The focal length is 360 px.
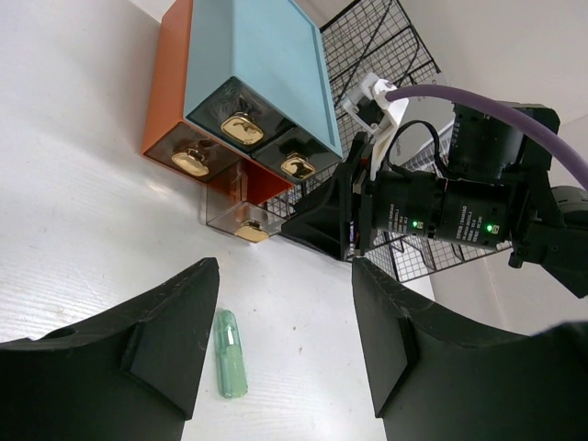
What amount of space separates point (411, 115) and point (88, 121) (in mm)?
442

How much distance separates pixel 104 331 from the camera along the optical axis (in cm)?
7.5

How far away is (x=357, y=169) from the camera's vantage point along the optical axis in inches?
11.86

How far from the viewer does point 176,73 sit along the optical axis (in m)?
0.372

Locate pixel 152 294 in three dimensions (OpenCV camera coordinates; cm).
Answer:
(-4.1, 2.0, 10.2)

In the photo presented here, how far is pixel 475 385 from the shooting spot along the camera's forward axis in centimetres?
5.3

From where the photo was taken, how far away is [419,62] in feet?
2.188

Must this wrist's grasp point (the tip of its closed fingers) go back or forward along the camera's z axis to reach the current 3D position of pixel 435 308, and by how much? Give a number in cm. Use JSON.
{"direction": "back", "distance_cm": 6.0}

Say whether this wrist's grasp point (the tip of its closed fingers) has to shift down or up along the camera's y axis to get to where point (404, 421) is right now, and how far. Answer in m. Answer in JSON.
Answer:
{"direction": "down", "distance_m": 0.029}

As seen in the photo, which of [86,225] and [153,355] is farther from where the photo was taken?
[86,225]

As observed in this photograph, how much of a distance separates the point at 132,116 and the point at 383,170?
0.269 metres

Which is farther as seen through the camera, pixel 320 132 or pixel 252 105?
pixel 320 132

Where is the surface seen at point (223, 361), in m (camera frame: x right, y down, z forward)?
(-0.071, 0.133, 0.350)

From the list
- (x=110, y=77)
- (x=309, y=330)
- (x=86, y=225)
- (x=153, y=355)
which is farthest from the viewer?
(x=309, y=330)

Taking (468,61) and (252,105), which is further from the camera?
(468,61)

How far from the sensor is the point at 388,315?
0.295ft

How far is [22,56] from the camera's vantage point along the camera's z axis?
31.3cm

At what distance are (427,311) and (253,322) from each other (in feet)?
1.130

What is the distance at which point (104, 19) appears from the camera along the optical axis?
40.0 cm

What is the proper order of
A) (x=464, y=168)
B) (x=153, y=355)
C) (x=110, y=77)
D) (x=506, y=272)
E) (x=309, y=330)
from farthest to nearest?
(x=506, y=272), (x=309, y=330), (x=110, y=77), (x=464, y=168), (x=153, y=355)

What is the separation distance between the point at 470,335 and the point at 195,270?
91 millimetres

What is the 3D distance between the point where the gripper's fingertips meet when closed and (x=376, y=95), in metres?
0.173

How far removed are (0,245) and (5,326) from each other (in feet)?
0.188

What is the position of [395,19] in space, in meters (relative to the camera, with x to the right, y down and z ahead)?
(0.176, -0.366, 0.633)

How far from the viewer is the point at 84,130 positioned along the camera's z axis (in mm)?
333

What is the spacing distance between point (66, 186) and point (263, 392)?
27.7cm

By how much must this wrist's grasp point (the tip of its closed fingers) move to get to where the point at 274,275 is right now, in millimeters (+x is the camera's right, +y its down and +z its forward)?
(-23, 48, 318)
